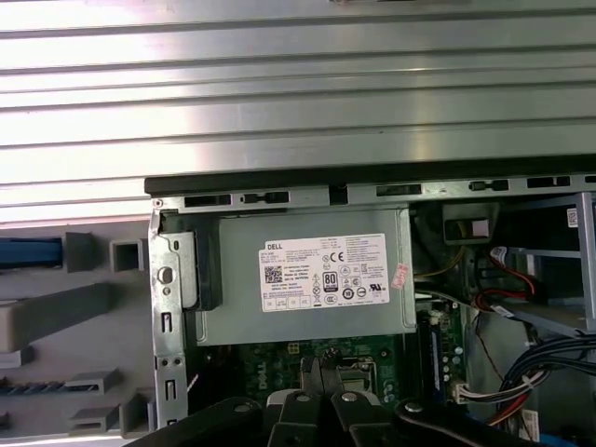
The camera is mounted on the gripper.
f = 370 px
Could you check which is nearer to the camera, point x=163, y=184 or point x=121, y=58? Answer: Point x=163, y=184 is nearer the lens.
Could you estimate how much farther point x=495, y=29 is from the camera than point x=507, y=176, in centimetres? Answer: Just about 17.3 cm.
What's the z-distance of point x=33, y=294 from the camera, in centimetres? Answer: The depth is 36.5 cm.
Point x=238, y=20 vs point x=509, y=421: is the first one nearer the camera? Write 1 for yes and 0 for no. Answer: 0
